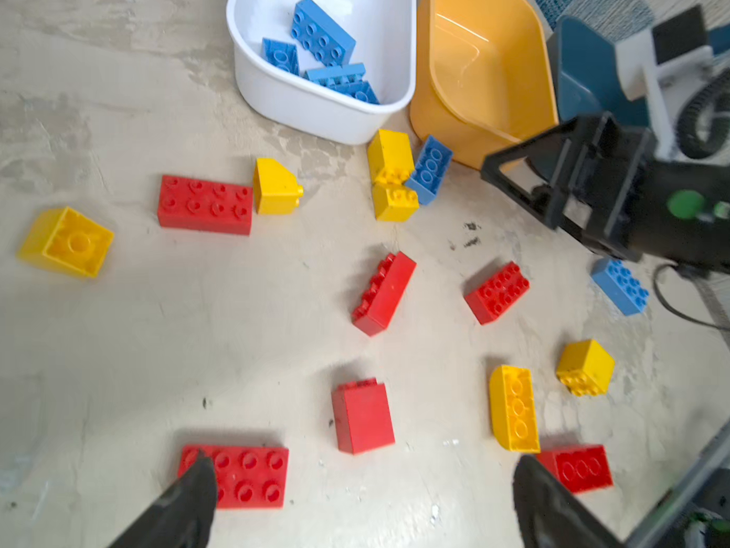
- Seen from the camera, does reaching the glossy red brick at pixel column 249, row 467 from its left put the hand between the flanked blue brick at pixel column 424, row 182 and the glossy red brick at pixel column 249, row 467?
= no
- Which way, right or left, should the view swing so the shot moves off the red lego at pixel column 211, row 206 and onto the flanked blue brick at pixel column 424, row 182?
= right
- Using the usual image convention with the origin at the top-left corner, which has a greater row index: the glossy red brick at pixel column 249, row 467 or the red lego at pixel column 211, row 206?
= the glossy red brick
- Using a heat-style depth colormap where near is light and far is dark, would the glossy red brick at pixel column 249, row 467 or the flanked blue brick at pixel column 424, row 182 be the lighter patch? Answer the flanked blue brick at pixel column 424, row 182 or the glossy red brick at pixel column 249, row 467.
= the glossy red brick
